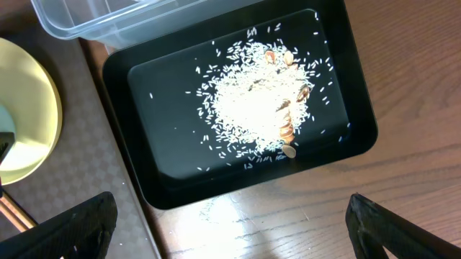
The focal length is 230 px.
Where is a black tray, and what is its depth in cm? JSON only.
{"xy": [159, 169], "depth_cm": 30.5}
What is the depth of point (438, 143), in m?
0.289
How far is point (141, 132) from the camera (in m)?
0.299
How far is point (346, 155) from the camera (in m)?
0.268
